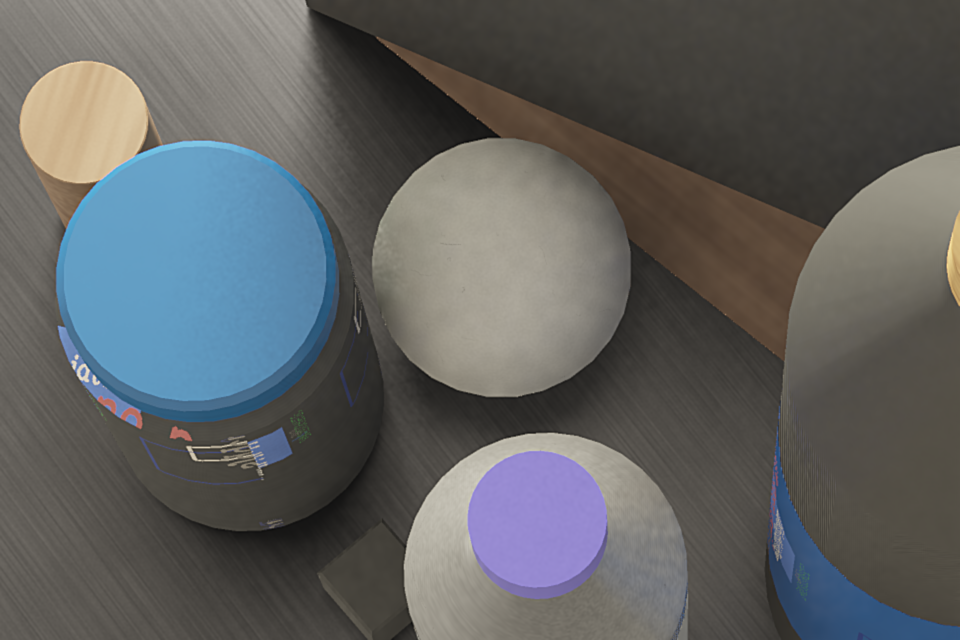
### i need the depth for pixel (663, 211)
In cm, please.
110.0

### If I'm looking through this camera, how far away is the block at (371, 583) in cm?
105.7

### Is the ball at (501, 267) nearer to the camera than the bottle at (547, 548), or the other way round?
bottle

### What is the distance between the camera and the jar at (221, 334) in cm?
96.3

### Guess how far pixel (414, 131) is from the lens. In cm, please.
111.0

